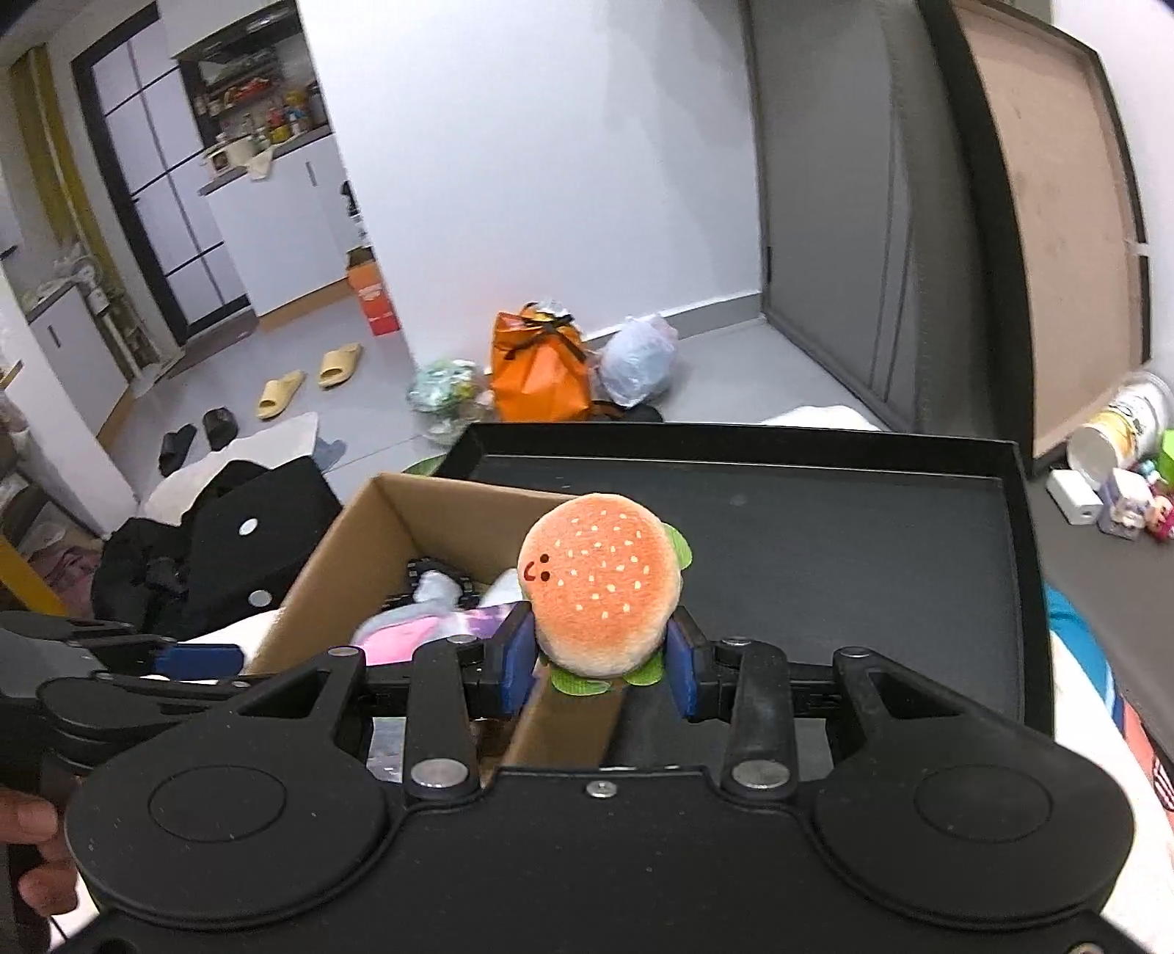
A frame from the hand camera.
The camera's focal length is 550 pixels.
The real width of the orange burger plush is roughly 3.7 centimetres.
The real-world distance between the black tray @ x=899, y=544 and the cardboard box @ x=467, y=525 is approximately 25.7 centimetres.
Between the black tray @ x=899, y=544 and the orange burger plush, the one more in the foreground is the orange burger plush.
